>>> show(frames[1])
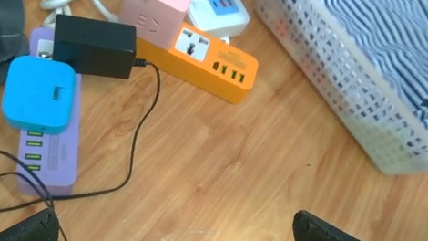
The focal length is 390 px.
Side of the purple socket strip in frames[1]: left.
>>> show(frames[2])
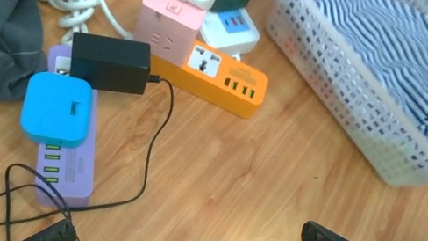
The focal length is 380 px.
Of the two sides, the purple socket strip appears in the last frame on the left.
